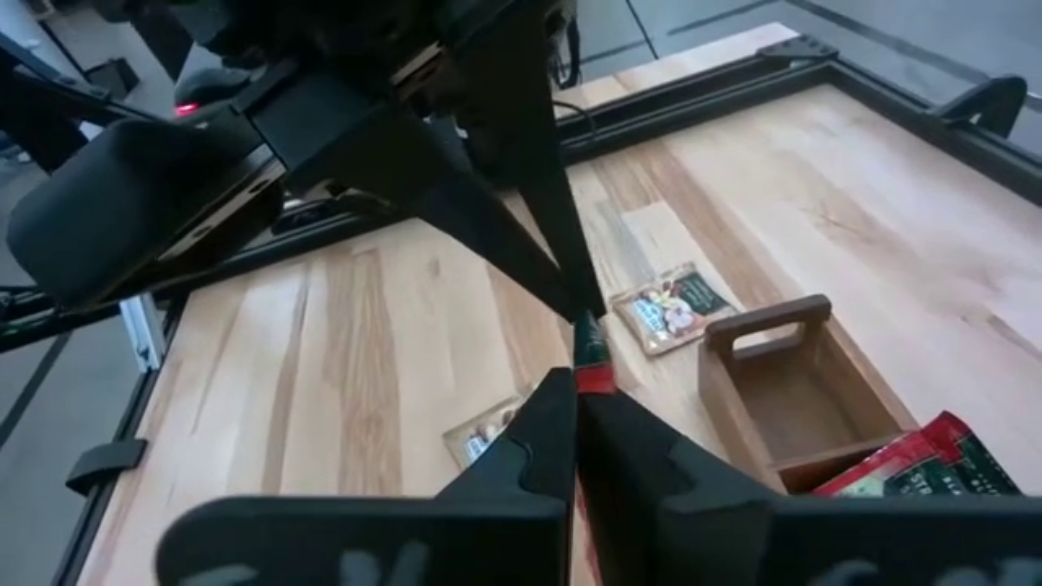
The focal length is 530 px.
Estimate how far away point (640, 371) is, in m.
0.364
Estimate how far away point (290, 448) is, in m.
0.389
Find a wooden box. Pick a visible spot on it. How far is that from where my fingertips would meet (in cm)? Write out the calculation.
Where the fingertips would meet: pixel (575, 387), depth ~ 10.9 cm
Wooden box: pixel (805, 407), depth ~ 31.2 cm
Forward = object depth - fingertip depth = 31.2 - 10.9 = 20.3 cm
Right of the fingertips ~ 15.6 cm
Down from the fingertips ~ 4.7 cm
Distance = sqrt(forward**2 + right**2 + down**2) = sqrt(20.3**2 + 15.6**2 + 4.7**2) = 26.0 cm
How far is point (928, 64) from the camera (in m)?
2.110
